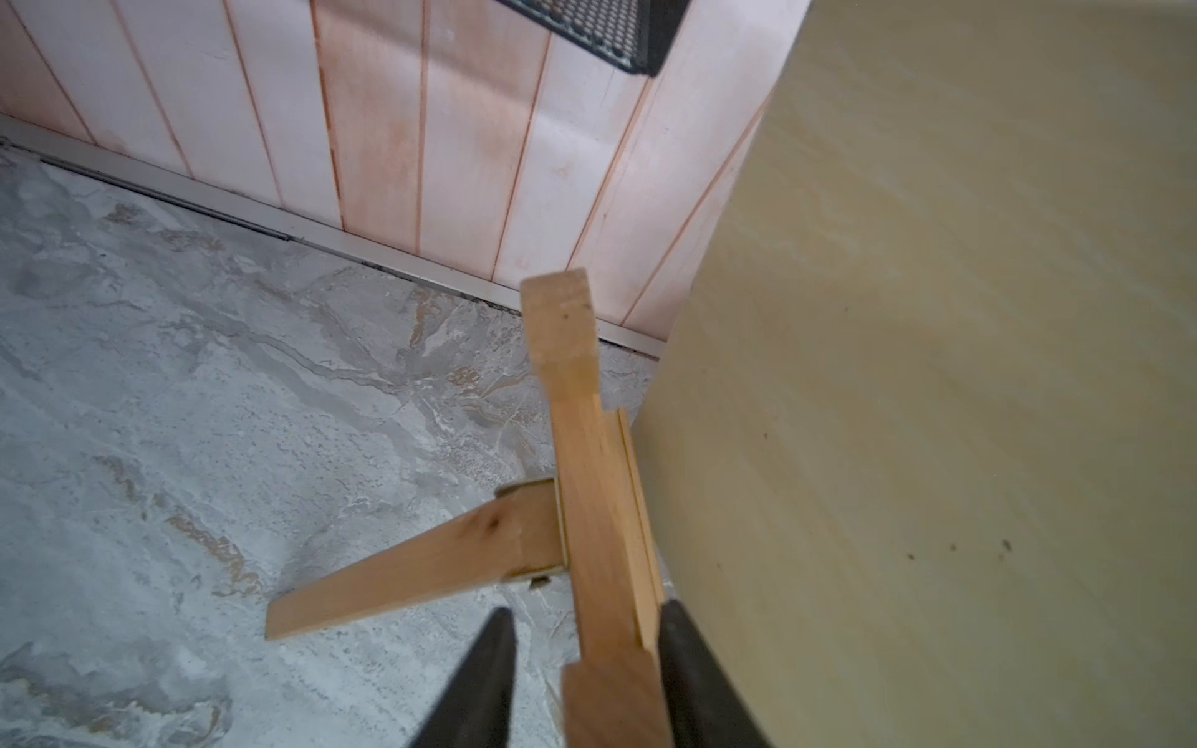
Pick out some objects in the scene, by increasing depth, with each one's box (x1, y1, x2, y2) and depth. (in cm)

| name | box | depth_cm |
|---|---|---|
| plywood panel | [570, 0, 808, 323] | 24.2 |
| plywood panel | [226, 0, 341, 228] | 24.8 |
| plywood panel | [313, 0, 423, 251] | 25.0 |
| plywood panel | [419, 0, 549, 278] | 25.0 |
| plywood panel | [116, 0, 280, 205] | 25.3 |
| plywood panel | [491, 37, 647, 288] | 26.9 |
| plywood panel | [622, 102, 767, 340] | 42.0 |

